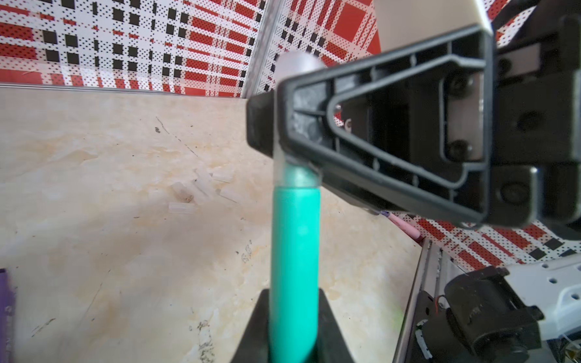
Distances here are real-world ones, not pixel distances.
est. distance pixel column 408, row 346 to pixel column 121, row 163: 51.6 centimetres.
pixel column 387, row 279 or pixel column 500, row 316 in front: Pixel column 500, row 316.
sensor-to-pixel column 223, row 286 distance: 28.2 centimetres.
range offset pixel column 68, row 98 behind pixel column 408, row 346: 8.5 centimetres.
